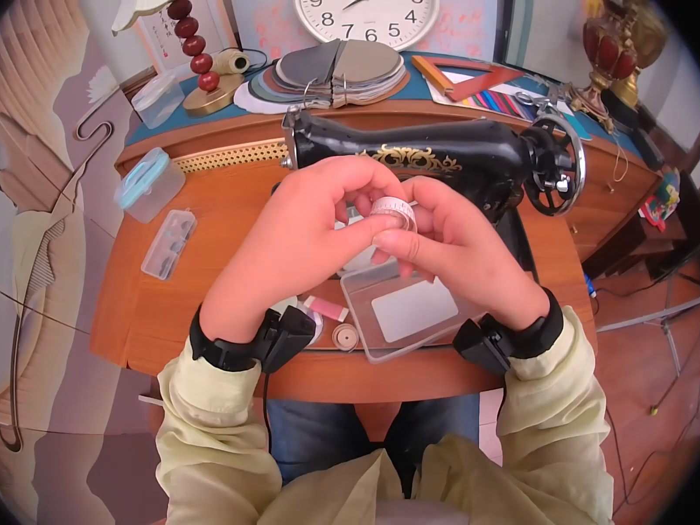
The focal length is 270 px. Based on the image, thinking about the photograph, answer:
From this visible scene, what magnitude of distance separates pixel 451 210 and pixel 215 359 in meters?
0.201

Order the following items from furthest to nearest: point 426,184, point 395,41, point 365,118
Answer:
1. point 395,41
2. point 365,118
3. point 426,184

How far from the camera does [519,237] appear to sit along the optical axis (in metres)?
0.397

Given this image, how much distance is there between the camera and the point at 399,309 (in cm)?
34.2

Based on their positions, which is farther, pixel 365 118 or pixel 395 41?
pixel 395 41

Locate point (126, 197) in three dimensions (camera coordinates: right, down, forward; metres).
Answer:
(-0.434, -0.129, 0.378)

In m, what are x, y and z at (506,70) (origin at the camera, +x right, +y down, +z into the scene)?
(0.418, -0.496, 0.474)

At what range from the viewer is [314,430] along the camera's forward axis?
42.4 centimetres

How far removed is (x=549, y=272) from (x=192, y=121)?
0.732m

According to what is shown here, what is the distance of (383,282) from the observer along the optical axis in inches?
14.17

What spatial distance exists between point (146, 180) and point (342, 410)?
0.603 meters

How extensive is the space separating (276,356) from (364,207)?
0.473ft

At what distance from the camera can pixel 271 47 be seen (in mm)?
486

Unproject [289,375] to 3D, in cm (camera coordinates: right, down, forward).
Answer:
(-7.5, 14.3, 31.1)

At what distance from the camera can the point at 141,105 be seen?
15.10 inches

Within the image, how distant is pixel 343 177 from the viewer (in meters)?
0.158

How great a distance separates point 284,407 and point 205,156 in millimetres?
524

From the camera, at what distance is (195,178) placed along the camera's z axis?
0.476 m

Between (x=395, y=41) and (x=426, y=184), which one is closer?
(x=426, y=184)

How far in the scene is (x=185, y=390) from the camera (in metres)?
0.185

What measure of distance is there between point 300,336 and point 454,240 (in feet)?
0.451

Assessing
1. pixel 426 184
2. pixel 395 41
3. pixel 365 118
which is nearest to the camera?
pixel 426 184
